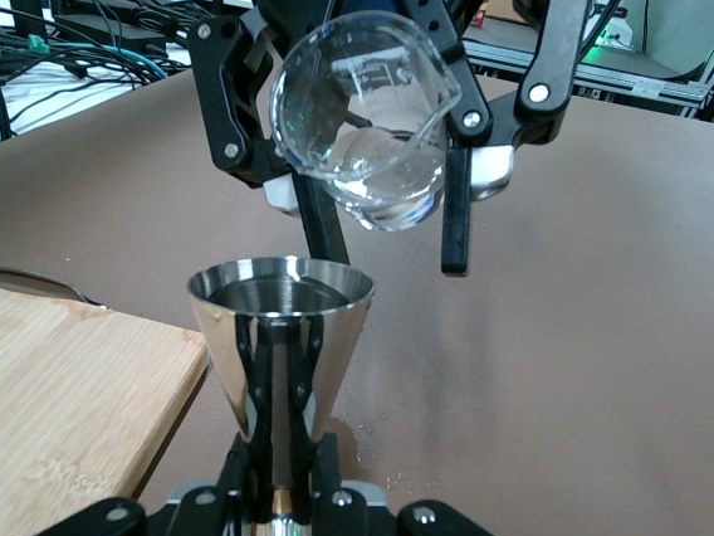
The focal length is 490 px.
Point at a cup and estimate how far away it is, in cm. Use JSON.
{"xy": [366, 89], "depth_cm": 15.9}
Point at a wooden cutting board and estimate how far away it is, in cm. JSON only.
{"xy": [48, 403], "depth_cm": 20.9}
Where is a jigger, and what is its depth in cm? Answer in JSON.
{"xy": [279, 318], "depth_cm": 10.4}
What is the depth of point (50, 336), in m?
0.241
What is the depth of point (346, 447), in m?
0.233
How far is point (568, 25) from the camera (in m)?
0.150
